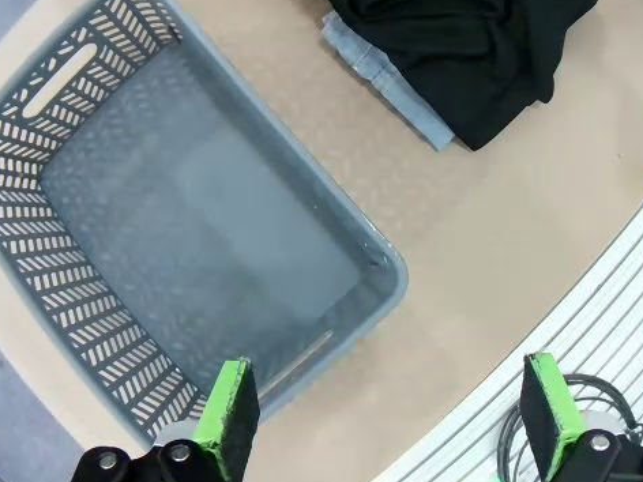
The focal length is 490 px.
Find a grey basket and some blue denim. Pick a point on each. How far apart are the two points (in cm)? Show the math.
Grey basket: at (177, 238), depth ≈ 41.1 cm
Blue denim: at (368, 61), depth ≈ 40.7 cm
Offset in the image plane ≈ 22.7 cm
Depth offset = 41.1 - 40.7 = 0.4 cm
Distance = sqrt(offset in the image plane^2 + depth offset^2) = sqrt(22.7^2 + 0.4^2) = 22.7 cm
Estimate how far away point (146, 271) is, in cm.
40.8
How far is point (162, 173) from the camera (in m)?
0.410
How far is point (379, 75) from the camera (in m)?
0.409
